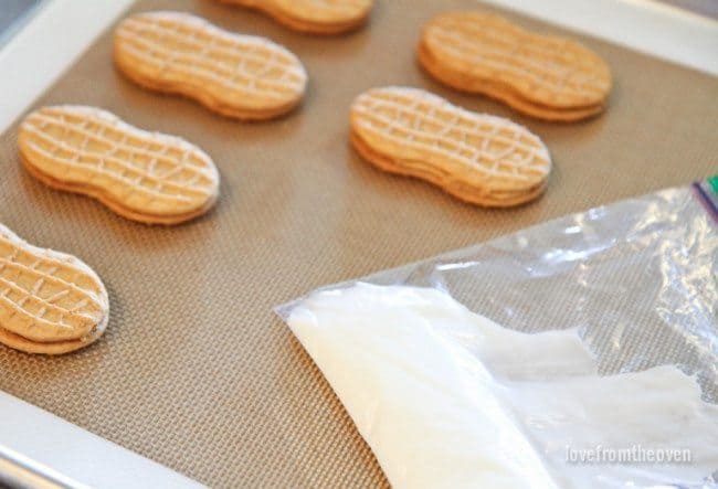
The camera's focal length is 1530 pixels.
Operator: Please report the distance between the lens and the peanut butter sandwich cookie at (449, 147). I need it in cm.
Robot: Around 46.7 cm
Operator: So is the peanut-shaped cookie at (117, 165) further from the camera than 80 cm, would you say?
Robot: No
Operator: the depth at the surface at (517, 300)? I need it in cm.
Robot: Around 43.6 cm
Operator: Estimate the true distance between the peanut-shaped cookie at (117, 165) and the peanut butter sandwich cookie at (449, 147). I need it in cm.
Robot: Around 10.0 cm
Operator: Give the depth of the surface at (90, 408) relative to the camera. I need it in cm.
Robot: Around 40.7 cm
